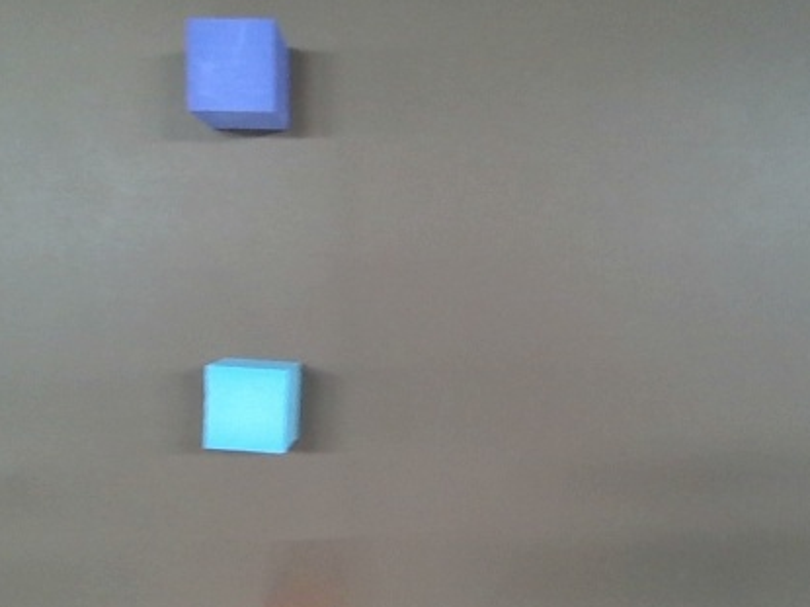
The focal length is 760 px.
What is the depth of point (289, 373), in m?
0.548
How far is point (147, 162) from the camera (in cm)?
57.5
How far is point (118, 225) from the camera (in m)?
0.583
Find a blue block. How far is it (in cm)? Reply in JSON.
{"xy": [237, 55], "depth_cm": 50.3}
